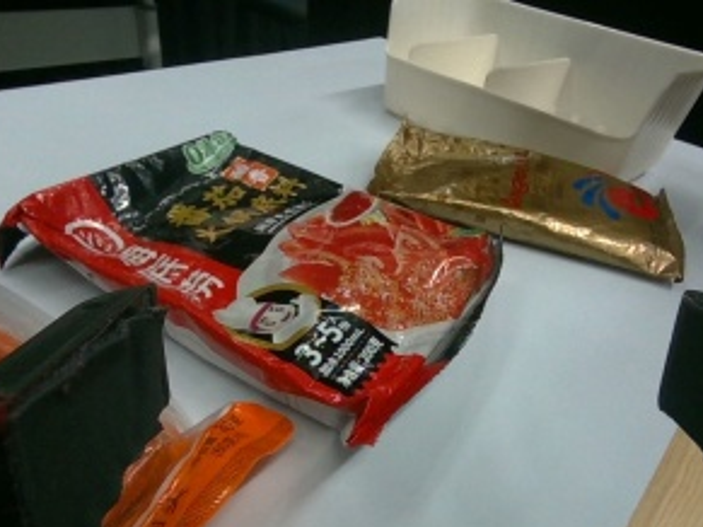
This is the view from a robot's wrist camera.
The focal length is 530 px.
Is the gold packet near (527, 201)'s center x pixel coordinate greater than the red-and-black packet near (264, 264)'s?
yes
Does the left side of the frame lie nearer to the gold packet near (527, 201) than the right side does?
no
